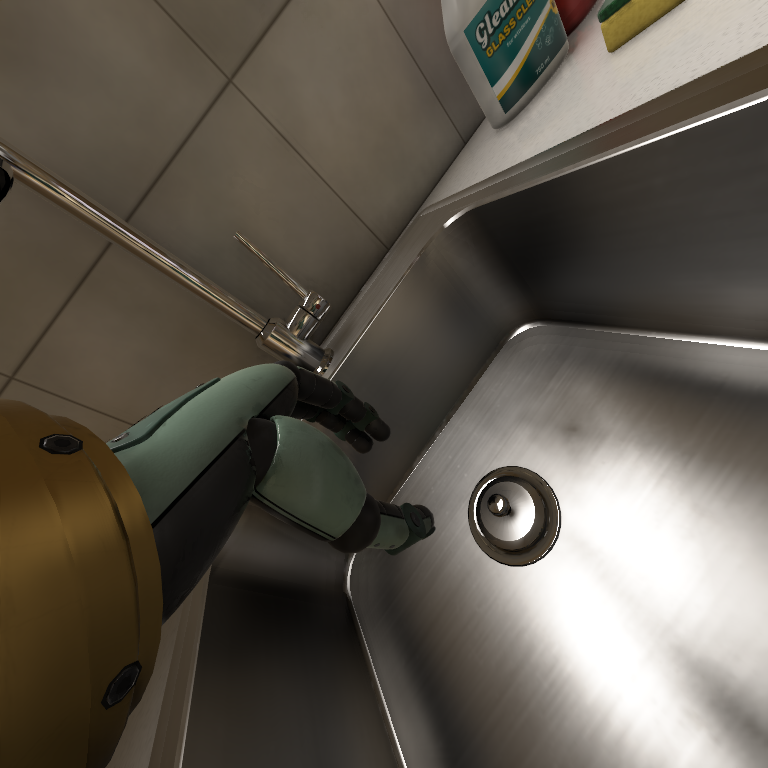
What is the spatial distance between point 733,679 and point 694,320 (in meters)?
0.235

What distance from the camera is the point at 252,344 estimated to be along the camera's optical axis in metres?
0.396

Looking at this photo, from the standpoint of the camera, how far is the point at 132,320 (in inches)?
13.26

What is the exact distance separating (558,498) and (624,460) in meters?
0.061

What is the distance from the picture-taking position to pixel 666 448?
22.0 cm

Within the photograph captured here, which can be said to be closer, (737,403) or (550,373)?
(737,403)

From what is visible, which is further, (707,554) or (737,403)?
(737,403)

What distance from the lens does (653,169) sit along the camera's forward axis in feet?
0.569

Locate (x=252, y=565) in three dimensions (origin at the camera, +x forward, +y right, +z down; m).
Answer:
(0.323, -0.148, 0.204)

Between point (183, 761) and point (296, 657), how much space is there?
10.3 centimetres

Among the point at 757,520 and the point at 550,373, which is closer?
the point at 757,520

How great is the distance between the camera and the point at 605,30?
0.243 metres

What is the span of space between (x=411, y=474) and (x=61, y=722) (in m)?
0.388

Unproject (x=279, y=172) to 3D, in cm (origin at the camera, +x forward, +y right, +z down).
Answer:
(35.4, -12.9, -26.1)

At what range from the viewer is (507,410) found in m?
0.340

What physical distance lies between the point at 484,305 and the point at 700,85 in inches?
9.18

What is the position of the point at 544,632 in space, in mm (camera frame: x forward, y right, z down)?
(215, 121, 187)

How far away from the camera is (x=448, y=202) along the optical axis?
13.69 inches

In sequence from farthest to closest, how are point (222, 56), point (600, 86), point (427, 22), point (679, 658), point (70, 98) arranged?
point (427, 22), point (222, 56), point (70, 98), point (600, 86), point (679, 658)

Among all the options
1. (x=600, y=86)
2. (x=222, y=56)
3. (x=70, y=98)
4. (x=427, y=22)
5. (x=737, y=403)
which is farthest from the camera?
(x=427, y=22)

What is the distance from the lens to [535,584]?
9.23 inches

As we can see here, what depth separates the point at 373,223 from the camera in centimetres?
41.6

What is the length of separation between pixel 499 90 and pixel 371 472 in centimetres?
47.5
